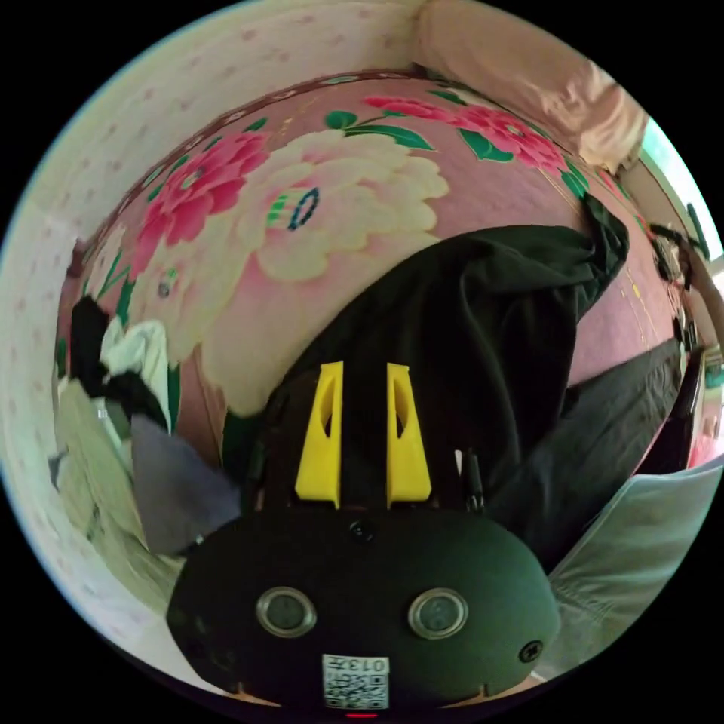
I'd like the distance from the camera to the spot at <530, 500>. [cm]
It's about 17 centimeters away.
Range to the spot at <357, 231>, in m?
0.24 meters or so.
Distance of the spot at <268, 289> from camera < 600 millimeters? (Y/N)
Y
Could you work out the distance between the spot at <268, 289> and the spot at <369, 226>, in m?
Just about 0.15 meters.
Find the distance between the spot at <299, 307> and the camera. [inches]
Its depth is about 9 inches.
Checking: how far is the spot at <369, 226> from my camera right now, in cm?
The camera is 24 centimeters from the spot at <369, 226>.
